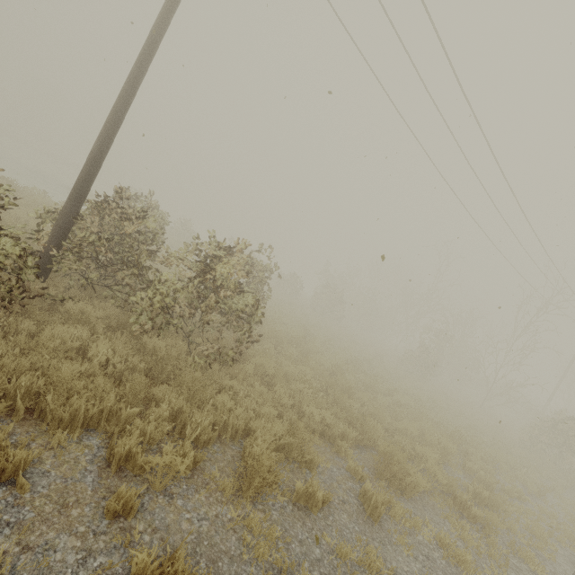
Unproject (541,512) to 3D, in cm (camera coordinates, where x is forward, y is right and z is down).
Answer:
(853, 753, 668)

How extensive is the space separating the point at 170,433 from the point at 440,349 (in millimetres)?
25239

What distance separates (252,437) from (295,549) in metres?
1.44

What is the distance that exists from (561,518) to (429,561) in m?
8.71

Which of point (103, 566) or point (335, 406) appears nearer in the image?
point (103, 566)

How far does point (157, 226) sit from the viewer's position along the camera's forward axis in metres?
10.7

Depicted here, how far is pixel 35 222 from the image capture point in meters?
8.58

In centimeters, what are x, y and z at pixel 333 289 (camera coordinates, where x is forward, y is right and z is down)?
(2822, 454, 22)

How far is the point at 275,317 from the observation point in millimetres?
14836

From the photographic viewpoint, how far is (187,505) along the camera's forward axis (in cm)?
322

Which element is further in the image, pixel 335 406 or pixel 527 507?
pixel 527 507

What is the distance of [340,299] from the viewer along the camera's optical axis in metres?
29.0

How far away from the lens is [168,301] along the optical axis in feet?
19.3

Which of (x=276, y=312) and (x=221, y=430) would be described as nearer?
(x=221, y=430)

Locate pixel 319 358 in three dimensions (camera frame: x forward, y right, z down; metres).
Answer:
(11.34, 1.26, 2.78)

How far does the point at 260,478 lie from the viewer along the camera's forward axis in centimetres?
374

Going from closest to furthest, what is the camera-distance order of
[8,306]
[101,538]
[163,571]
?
[163,571]
[101,538]
[8,306]

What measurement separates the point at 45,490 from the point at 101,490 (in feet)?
1.53

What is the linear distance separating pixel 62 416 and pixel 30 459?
0.62 m

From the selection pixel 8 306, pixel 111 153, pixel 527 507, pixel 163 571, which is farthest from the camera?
pixel 111 153

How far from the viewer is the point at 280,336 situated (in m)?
11.8
